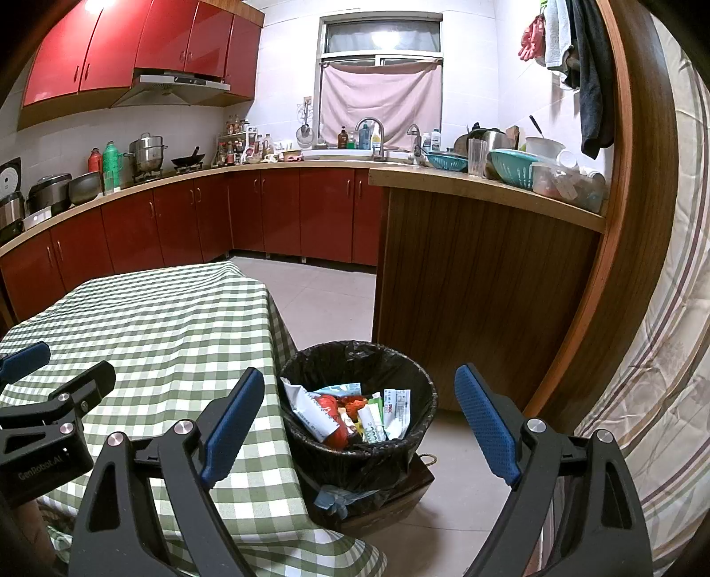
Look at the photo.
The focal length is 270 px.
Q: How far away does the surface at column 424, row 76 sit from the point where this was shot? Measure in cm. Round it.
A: 163 centimeters
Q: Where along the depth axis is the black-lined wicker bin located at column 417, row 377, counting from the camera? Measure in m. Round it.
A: 0.39 meters
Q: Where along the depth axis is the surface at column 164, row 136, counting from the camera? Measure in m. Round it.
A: 1.48 meters
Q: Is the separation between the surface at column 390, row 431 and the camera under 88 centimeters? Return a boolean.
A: true
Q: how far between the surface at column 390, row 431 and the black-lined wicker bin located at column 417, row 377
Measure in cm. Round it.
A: 9 centimeters
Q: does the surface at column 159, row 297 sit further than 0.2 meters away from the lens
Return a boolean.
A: true
